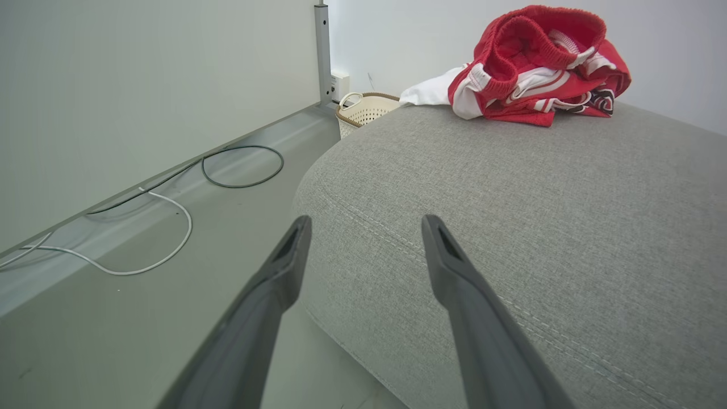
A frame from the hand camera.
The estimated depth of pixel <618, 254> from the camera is 0.176 m.
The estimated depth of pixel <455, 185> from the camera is 0.234 m.
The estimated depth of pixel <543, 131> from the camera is 0.274 m.
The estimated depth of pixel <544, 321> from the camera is 0.160 m.
